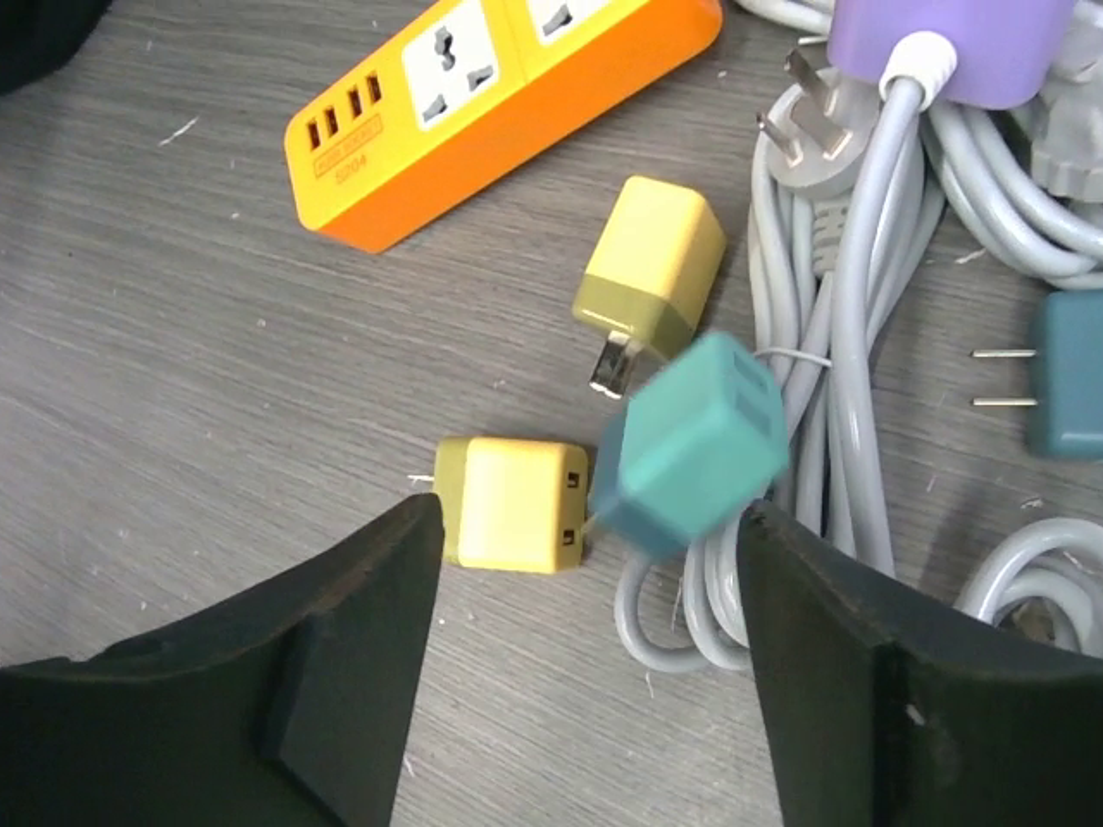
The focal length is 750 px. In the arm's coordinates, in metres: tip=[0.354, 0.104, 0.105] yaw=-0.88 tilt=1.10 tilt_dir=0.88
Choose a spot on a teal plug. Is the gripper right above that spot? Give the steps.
Teal plug: pixel (688, 441)
Going straight down, the gripper lands at: (690, 532)
Gap right in the picture ≈ 0.018 m
Gap up in the picture ≈ 0.016 m
Picture right, in the arm's axes = (cos(yaw), sin(yaw)) = (cos(-0.88), sin(-0.88)) = (0.637, -0.771)
Picture up, in the arm's axes = (-sin(yaw), cos(yaw)) = (0.771, 0.637)
Move = gap right × picture right + gap up × picture up = 0.018 × (0.637, -0.771) + 0.016 × (0.771, 0.637) = (0.024, -0.004) m
Goal = tip + move = (0.354, 0.104) + (0.024, -0.004) = (0.378, 0.100) m
Length of the move = √(0.024² + (-0.004)²) = 0.024 m
Lined up (within 0.02 m)? 0.024 ≥ 0.02, so no
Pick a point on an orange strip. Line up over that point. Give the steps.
Orange strip: pixel (500, 88)
Going straight down, the gripper lands at: (690, 532)
Gap right in the picture ≈ -0.044 m
Gap up in the picture ≈ 0.134 m
Picture right, in the arm's axes = (cos(yaw), sin(yaw)) = (cos(-0.88), sin(-0.88)) = (0.637, -0.771)
Picture up, in the arm's axes = (-sin(yaw), cos(yaw)) = (0.771, 0.637)
Move = gap right × picture right + gap up × picture up = -0.044 × (0.637, -0.771) + 0.134 × (0.771, 0.637) = (0.075, 0.119) m
Goal = tip + move = (0.354, 0.104) + (0.075, 0.119) = (0.429, 0.223) m
Length of the move = √(0.075² + 0.119²) = 0.141 m
Lined up before the move (within 0.02 m)? 0.141 ≥ 0.02, so no
